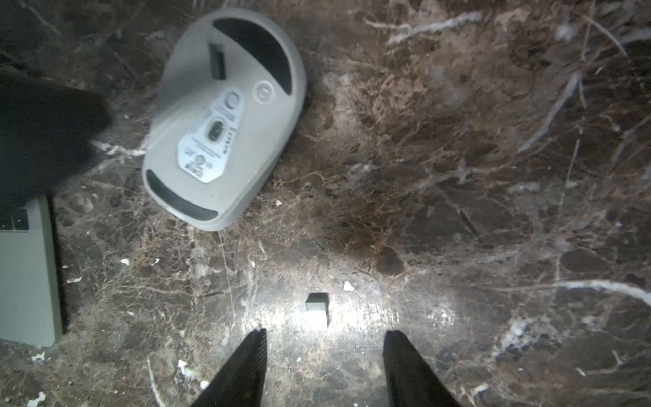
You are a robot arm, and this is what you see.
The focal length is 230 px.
Q1. Which way and how far, horizontally and vertically, to line the fingers up with the wireless mouse? Reply in plain English.
A1. Approximately 4.0 cm left and 8.7 cm up.

Q2. Forward distance along the approach axis, fingertips to the wireless mouse? Reply in plain English.
A2. 4.7 cm along the approach axis.

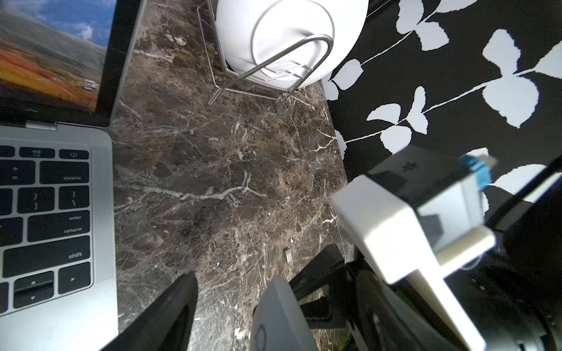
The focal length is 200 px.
Q3. Which way and how far, horizontally and vertically, to line the fingers up with the laptop? Reply in plain English.
A3. Approximately 12.7 cm left and 9.9 cm up.

Q4. Forward distance along the approach axis, fingertips to the laptop? Reply in plain English.
A4. 7.7 cm along the approach axis.

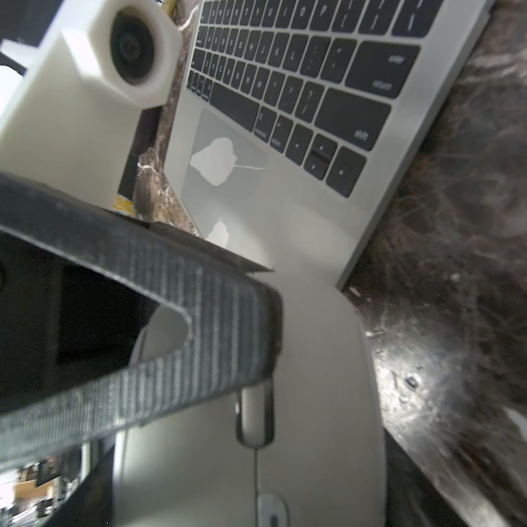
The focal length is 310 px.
Q5. Which way and how far, horizontally and vertically, to line the fingers up with the laptop? Reply in plain English.
A5. Approximately 3.3 cm right and 10.0 cm up.

Q6. Forward distance along the approach axis, fingertips to the laptop? Reply in plain English.
A6. 10.7 cm along the approach axis.

